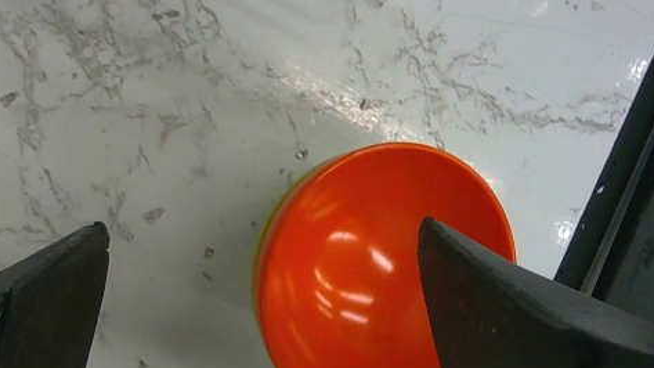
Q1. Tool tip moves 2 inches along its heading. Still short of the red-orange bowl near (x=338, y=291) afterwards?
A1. Nope

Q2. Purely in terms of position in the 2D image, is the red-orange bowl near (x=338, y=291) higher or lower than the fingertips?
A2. In the 2D image, the red-orange bowl near (x=338, y=291) appears lower than the fingertips.

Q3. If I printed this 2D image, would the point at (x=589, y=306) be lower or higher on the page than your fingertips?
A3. The point at (x=589, y=306) is lower in the 2D image.

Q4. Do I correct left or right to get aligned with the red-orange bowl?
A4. My answer: right.

